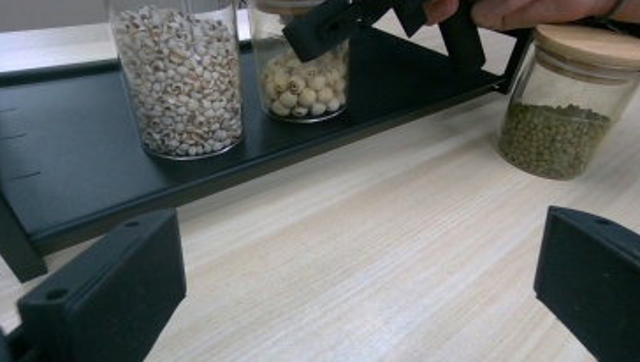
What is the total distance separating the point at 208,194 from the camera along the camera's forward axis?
0.219 meters

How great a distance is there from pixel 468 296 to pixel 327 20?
179 mm

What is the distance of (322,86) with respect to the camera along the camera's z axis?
0.875ft

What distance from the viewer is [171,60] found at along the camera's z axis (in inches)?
7.71

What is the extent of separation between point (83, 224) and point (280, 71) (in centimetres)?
15.1

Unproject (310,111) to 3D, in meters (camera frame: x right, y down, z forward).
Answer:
(-0.007, -0.049, 0.273)

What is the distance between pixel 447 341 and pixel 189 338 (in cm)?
10.3

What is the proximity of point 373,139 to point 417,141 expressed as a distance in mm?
34

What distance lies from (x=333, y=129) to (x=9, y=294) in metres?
0.200

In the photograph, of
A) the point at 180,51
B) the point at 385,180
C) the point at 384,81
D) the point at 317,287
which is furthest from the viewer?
the point at 384,81

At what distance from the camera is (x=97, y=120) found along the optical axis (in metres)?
0.262

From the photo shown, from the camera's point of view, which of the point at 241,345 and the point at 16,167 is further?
the point at 16,167

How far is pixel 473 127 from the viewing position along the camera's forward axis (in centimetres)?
31.3

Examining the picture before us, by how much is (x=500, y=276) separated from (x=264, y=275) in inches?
4.48

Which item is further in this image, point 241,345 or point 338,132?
point 338,132

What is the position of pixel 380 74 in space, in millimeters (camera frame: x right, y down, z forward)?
(58, -102, 367)

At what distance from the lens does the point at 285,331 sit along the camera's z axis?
0.152 meters

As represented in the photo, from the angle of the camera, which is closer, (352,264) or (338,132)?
(352,264)

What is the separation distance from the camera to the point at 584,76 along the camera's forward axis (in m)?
0.217

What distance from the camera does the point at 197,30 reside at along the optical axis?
0.193 meters

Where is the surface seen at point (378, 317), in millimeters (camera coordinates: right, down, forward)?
(25, 58, 160)

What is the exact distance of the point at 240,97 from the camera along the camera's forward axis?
9.34 inches

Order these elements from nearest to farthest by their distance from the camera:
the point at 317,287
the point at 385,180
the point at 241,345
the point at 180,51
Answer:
1. the point at 241,345
2. the point at 317,287
3. the point at 180,51
4. the point at 385,180
